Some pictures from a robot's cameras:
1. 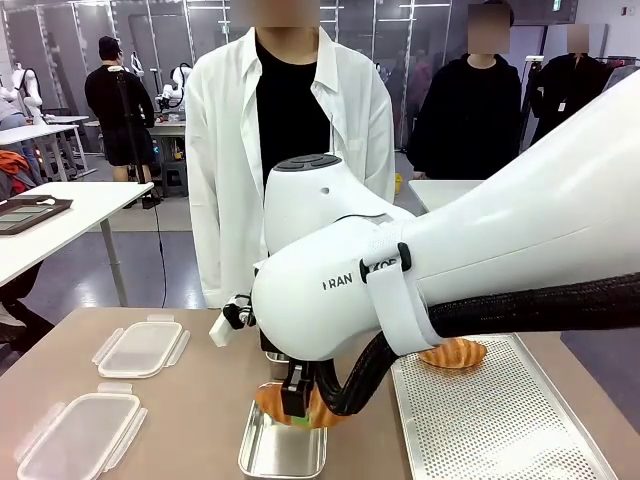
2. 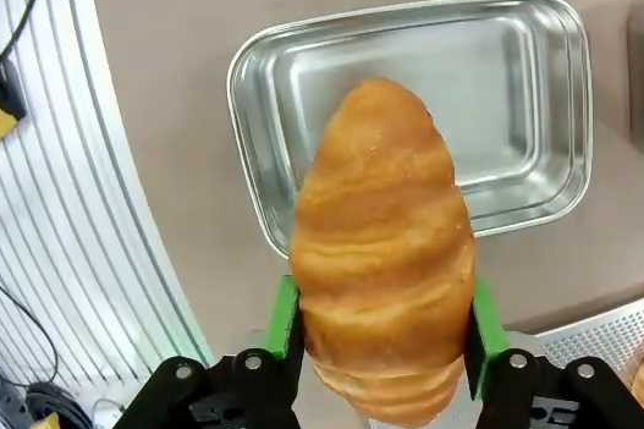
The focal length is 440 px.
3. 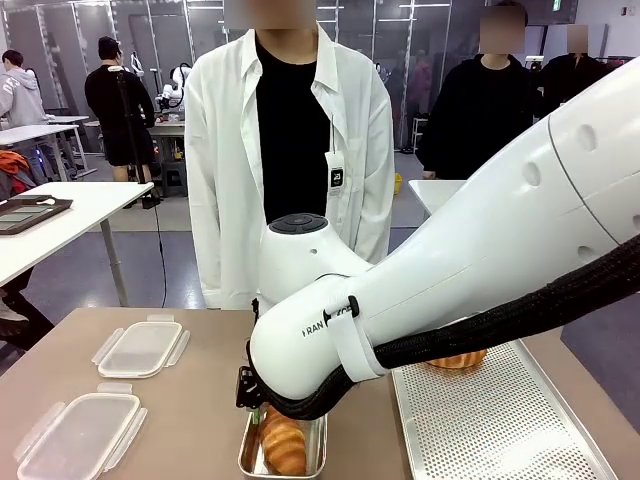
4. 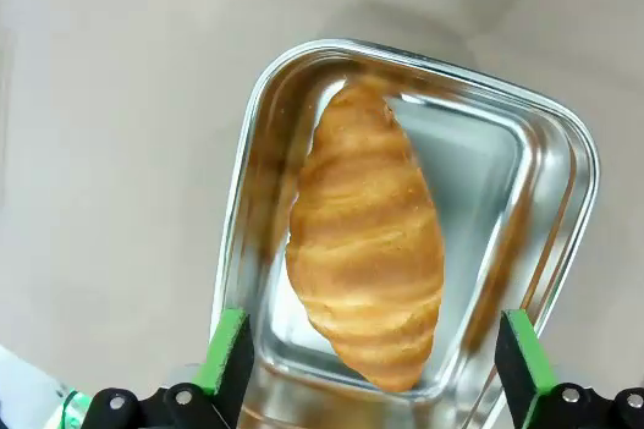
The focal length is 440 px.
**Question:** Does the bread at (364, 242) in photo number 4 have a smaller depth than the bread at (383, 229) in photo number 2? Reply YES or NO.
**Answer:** NO.

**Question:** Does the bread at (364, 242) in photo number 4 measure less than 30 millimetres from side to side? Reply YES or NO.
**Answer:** NO.

